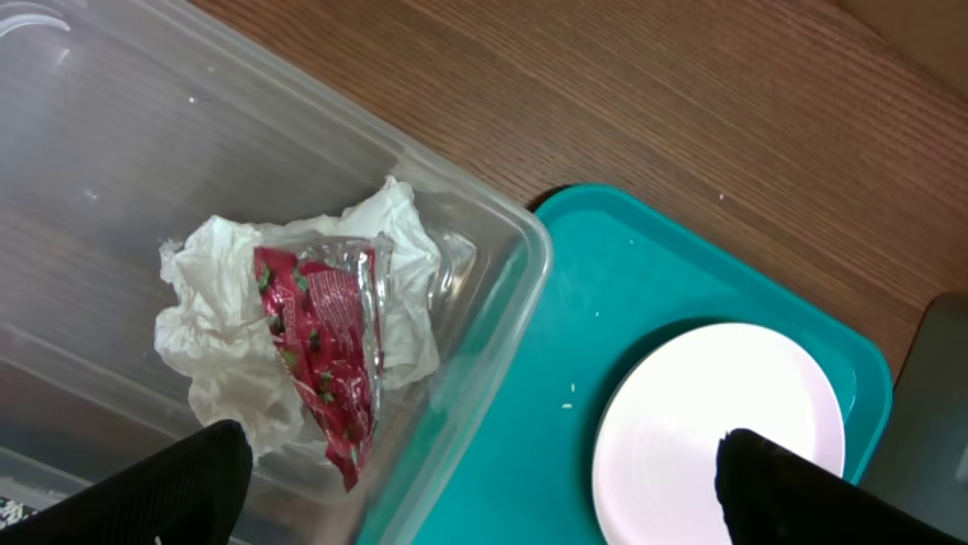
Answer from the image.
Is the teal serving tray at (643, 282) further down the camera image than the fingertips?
No.
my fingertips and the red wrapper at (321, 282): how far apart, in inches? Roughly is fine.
About 6 inches straight-line.
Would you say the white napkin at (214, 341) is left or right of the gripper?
Should be left.
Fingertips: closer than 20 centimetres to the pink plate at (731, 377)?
no
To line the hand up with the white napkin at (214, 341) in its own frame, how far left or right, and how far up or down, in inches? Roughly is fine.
Go 5 inches left and 3 inches down.
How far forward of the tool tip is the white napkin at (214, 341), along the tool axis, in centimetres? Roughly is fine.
Around 14 centimetres forward.
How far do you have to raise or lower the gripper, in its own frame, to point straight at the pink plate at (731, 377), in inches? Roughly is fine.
You'd move 6 inches down.
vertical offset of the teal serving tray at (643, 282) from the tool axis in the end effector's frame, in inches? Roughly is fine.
It's 3 inches down in the gripper's frame.
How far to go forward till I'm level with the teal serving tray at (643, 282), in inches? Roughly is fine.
Roughly 9 inches.
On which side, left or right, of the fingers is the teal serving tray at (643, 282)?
Confirmed: right.
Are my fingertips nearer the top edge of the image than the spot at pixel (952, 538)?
Yes.
